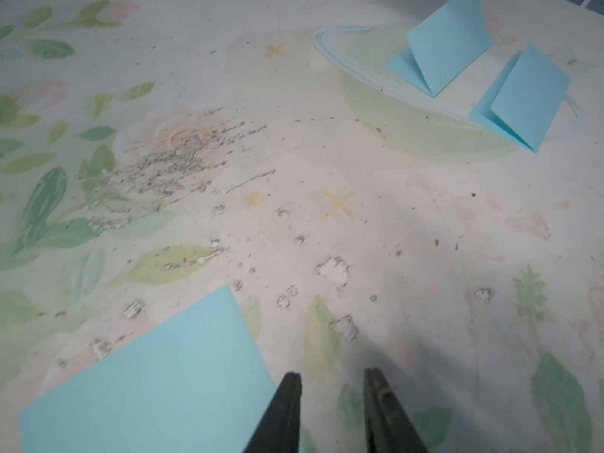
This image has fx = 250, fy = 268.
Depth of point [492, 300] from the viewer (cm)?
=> 15.5 cm
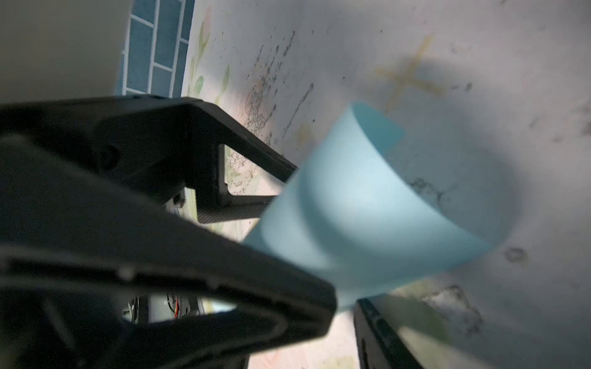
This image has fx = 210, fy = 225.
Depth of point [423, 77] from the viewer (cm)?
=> 8.2 cm
